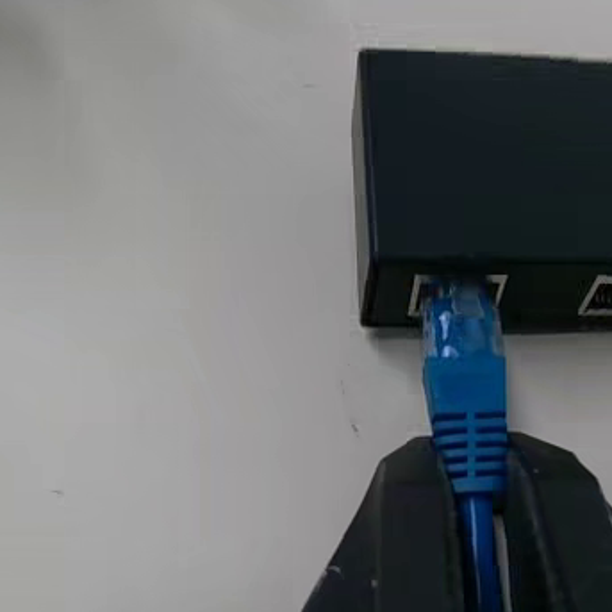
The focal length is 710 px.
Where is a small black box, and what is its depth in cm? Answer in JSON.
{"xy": [546, 179], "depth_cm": 10.6}
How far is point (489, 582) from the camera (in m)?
0.086
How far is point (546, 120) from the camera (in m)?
0.111
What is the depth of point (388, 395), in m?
0.108
